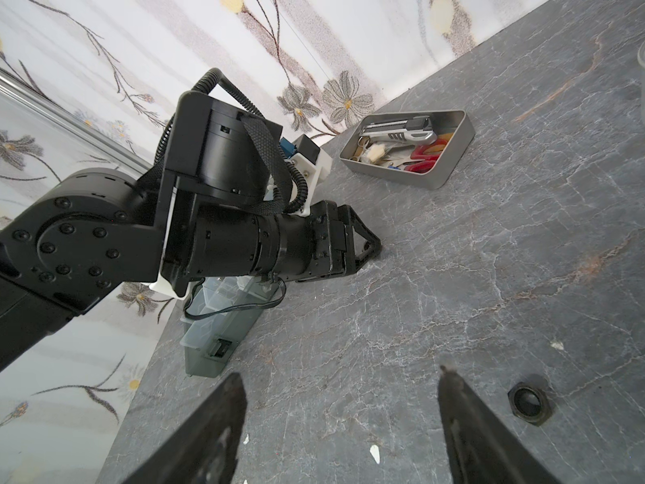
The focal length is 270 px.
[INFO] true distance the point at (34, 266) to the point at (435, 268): 293 millimeters.
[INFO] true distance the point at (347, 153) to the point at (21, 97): 779 millimeters.
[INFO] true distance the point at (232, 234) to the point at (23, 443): 744 millimeters.
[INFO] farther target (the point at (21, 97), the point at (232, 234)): The point at (21, 97).
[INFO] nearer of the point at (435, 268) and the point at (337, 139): The point at (435, 268).
